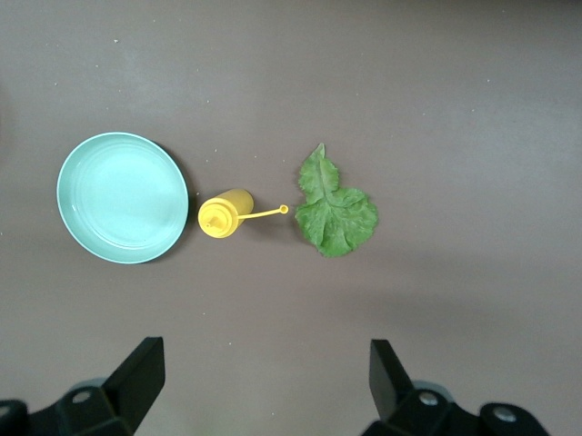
<question>Can you confirm the jaws are lined up with the yellow squeeze bottle to within 1.3 in? True or false?</question>
<answer>False</answer>
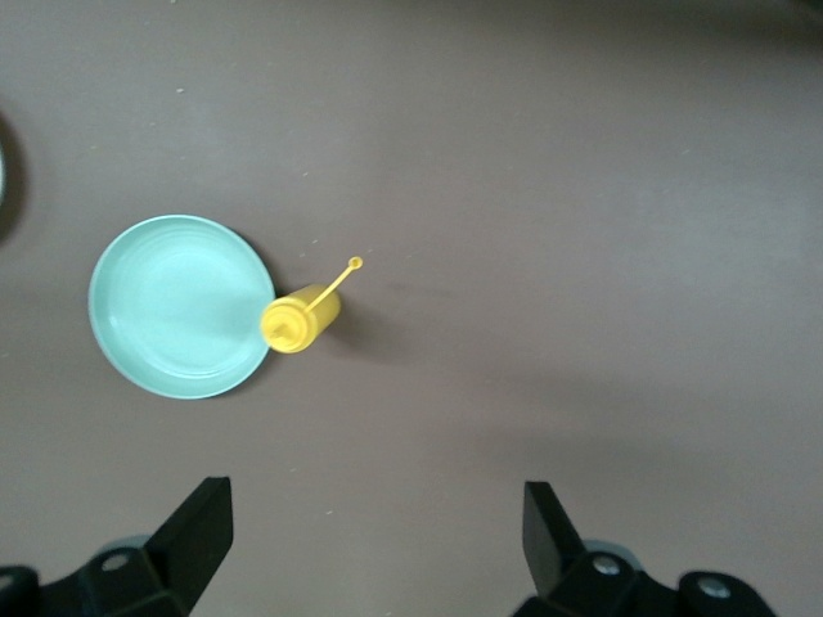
<question>Can you confirm the jaws are lined up with the yellow squeeze bottle to within 1.6 in? True or false?</question>
<answer>False</answer>
